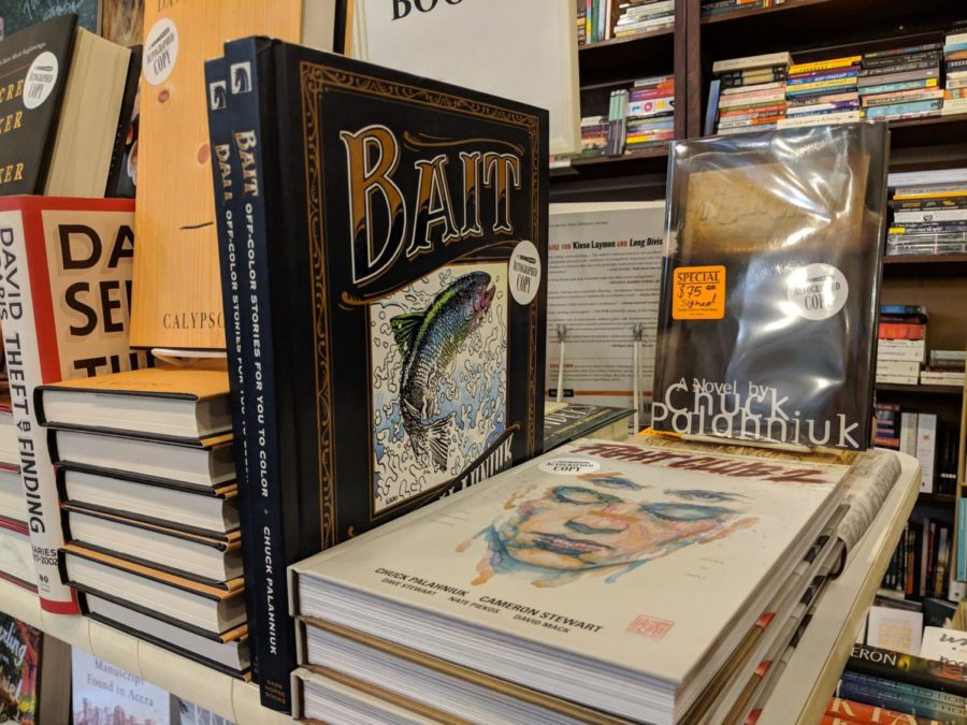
What depth does the camera see the printed blurb page at? I need it in mm.
=> 807mm
Could you check which is nearer to the camera, the stack of books near (154, 508) or the book spine near (262, 376)?
=> The book spine
What is the true length of the black hardcover book near (381, 302), not its size in pixels? I need it in mm.
=> 297mm
Would a 200mm slot accommodate the paperback book near (771, 287) widthwise? (Y/N)
=> Y
How long is the book spine near (262, 376)? I need it in mm.
=> 281mm
Looking at this picture, how long is the paperback book near (771, 287)? I need it in mm.
=> 216mm
Distance of the black hardcover book near (381, 302) from the lens? I need it in mm.
=> 412mm
